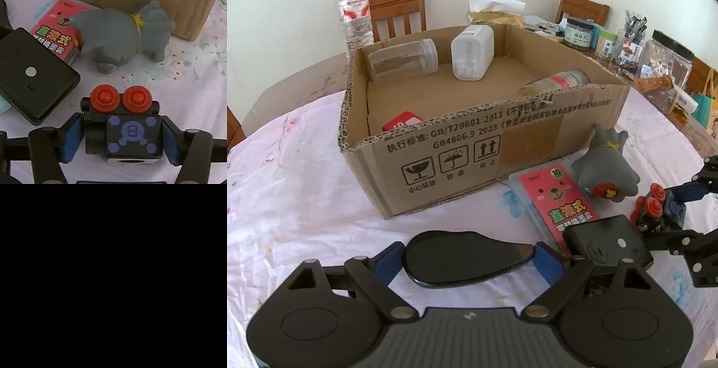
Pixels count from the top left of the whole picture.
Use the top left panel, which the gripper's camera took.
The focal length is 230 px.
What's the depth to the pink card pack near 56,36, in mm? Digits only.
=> 190
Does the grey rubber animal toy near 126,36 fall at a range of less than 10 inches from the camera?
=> Yes
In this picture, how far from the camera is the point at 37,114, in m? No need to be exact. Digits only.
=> 0.15
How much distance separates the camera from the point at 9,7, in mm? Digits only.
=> 217
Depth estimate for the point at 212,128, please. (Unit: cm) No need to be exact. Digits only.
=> 17
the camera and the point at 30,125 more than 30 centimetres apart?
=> No
